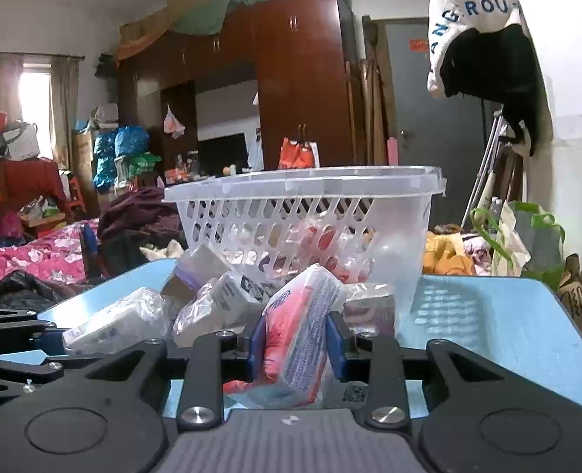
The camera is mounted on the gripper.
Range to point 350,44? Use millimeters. About 2380 mm from the camera.
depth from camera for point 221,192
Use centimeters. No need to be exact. About 29 cm from the camera.
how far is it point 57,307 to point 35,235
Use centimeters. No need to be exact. Estimated: 269 cm.
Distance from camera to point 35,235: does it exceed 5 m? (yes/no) No.
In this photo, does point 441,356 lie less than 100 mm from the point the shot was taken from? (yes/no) Yes.
